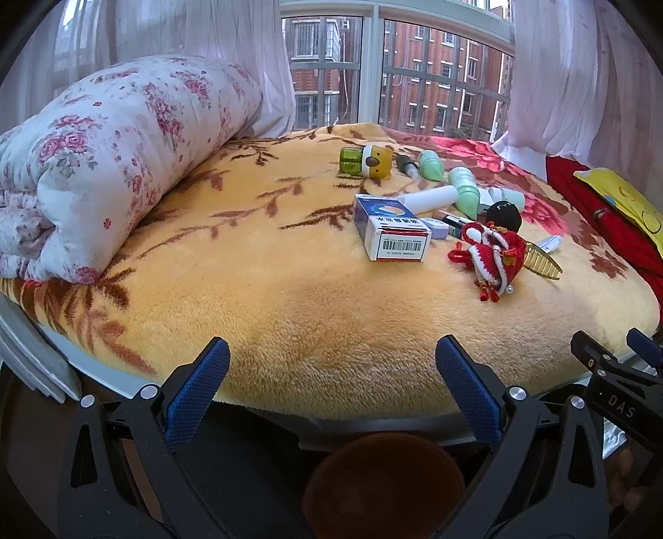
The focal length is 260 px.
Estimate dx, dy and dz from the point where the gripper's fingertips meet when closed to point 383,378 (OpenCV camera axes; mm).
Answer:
(32, 34, 18)

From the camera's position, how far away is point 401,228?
0.676 feet

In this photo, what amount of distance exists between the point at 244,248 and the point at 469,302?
204 millimetres

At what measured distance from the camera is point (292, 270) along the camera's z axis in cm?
20.8

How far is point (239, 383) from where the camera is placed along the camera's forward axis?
0.148 metres

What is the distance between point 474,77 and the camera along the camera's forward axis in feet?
1.908

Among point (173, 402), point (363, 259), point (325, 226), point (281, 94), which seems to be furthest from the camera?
point (281, 94)

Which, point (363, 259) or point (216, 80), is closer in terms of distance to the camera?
point (363, 259)

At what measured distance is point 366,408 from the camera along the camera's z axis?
0.149m

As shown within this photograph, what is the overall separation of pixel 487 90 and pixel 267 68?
72.2 cm

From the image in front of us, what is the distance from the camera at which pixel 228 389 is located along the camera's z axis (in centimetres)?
14.9

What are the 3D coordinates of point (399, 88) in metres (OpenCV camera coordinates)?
(0.211, -0.579, 0.652)

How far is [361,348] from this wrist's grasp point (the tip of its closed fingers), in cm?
3.5

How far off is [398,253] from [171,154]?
0.325 meters

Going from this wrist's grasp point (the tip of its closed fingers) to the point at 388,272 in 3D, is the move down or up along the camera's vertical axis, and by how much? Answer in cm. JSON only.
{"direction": "up", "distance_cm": 3.2}

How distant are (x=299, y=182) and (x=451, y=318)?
299 millimetres

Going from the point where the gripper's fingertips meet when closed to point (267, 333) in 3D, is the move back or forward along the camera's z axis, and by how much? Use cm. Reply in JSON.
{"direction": "forward", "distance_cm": 2.8}

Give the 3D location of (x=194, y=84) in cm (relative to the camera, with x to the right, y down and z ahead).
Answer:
(-23.2, -30.9, 29.6)

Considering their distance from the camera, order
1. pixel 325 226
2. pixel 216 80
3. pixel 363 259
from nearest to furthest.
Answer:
1. pixel 363 259
2. pixel 325 226
3. pixel 216 80

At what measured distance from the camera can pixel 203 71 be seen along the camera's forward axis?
13.01 inches

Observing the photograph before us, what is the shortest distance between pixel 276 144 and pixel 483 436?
2.075ft

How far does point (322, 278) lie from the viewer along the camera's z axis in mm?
200

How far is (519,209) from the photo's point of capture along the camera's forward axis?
360mm

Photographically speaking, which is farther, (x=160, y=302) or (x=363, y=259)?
(x=363, y=259)

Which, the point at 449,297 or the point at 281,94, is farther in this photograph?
the point at 281,94

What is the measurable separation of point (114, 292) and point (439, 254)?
30.8 cm

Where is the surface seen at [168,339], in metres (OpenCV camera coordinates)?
(-0.119, 0.050, 0.151)
